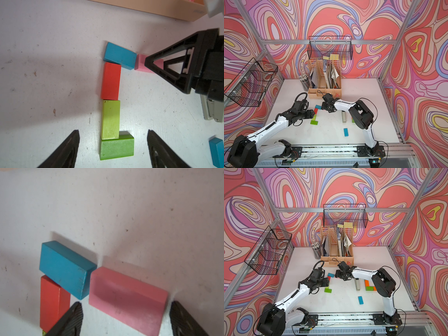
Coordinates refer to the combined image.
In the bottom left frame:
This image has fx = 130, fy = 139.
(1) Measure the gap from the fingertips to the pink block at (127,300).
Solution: roughly 0.6 centimetres
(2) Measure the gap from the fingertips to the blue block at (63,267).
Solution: roughly 7.2 centimetres
